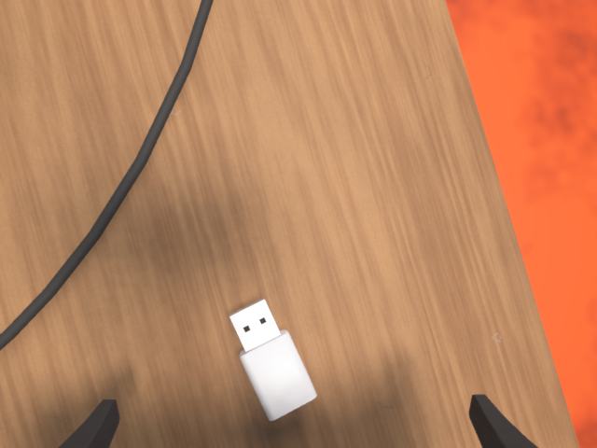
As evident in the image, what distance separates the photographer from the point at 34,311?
0.131m

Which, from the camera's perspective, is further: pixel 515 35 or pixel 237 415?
pixel 515 35

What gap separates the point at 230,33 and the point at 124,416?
12.4 centimetres

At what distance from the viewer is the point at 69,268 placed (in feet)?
0.435

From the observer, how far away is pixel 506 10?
16.5 cm

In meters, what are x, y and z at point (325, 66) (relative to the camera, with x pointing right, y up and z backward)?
(0.009, 0.052, -0.151)

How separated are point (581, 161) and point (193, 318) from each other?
14.7 centimetres

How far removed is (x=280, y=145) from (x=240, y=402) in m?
0.082

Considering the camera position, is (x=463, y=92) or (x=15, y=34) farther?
(x=463, y=92)

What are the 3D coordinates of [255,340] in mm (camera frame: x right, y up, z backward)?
(-13, -35, -136)

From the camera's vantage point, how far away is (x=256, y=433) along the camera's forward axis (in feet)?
0.461

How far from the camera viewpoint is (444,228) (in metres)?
0.154

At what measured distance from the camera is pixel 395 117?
154 mm

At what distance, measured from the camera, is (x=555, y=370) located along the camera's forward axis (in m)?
0.156

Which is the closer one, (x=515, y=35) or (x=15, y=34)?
(x=15, y=34)

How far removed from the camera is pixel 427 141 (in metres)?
0.155

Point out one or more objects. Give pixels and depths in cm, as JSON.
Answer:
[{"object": "plug", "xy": [271, 360], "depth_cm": 13.4}]

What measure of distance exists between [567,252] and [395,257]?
65 mm
